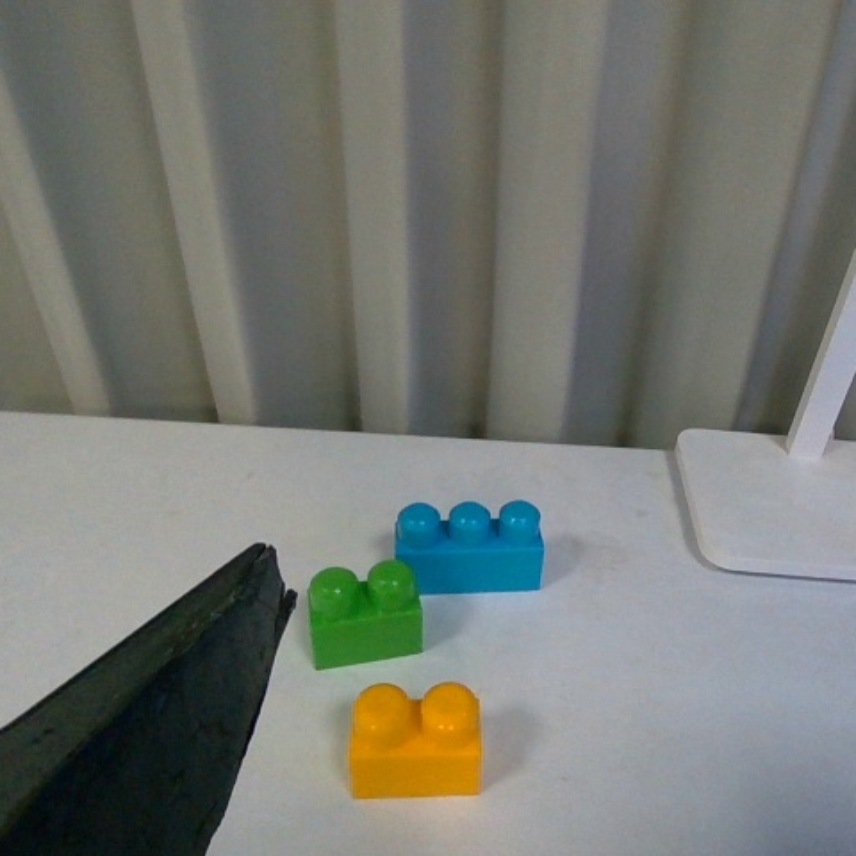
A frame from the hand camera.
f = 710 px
How much up-down offset separates the block at <414, 748> from the TCP's approach line in the tool frame?
down: 23.3 centimeters
Before approaching the green two-stud plastic brick, how far must I move horizontally and vertically to be lined up?
left: 8.9 centimeters, then down: 22.9 centimeters
Looking at the image, how far left or right of the fingertips is the block at <414, 748>?
left: 5.1 centimeters
